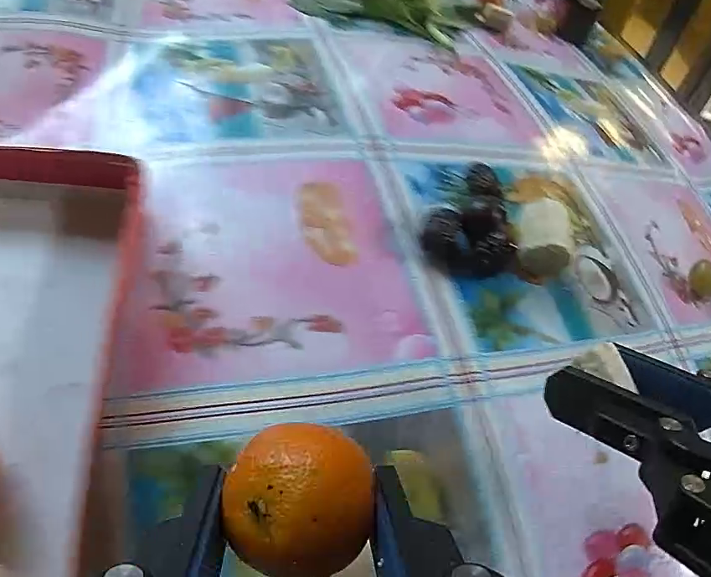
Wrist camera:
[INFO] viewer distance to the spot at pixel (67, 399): 16.6cm
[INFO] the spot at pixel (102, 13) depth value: 31.2cm
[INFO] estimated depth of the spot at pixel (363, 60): 35.3cm
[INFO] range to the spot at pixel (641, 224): 32.1cm
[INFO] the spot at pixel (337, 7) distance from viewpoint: 40.1cm
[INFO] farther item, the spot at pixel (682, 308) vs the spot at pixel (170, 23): The spot at pixel (170, 23)
